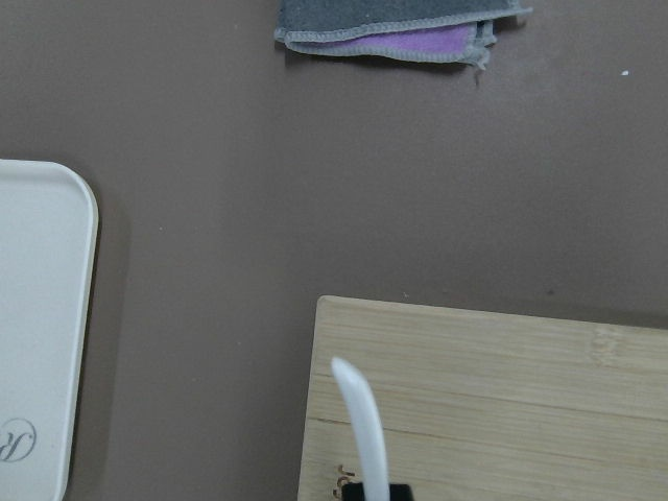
distance camera the point at (318,356)
Give it in mm.
=> about 255 mm
Tell me the distance from the camera to the point at (170,391). Give it in mm.
=> about 285 mm
Looking at this photo, what's the depth of the point at (522,474) (mm)?
=> about 236 mm
Please report the distance between the lens and the point at (550,479). Give it in mm.
=> about 234 mm
which one is more distant the point at (505,457) or the point at (124,307)
=> the point at (124,307)
From this vantage point, how far off is the point at (540,411) (mm)?
=> about 237 mm
Q: distance between the point at (550,479) and the point at (505,457) (mm)?
=> about 23 mm
how far the point at (540,411) from the point at (170,391)
Give it in mm.
=> about 203 mm
